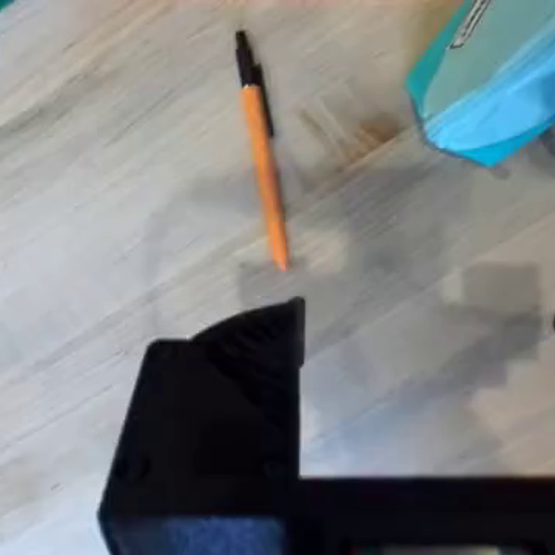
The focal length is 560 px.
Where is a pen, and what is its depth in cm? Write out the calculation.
Pixel: (264, 170)
Opposite edges: (240, 29), (284, 269)
Apparent size = √((284 − 240)² + (269 − 29)²) = 244 px
True size ≈ 14.8 cm
Depth = focal length × true size ÷ apparent size = 560 × 14.8 ÷ 244 = 34.0 cm
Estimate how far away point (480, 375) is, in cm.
35.9
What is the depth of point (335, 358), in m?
0.36
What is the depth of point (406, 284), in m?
0.36
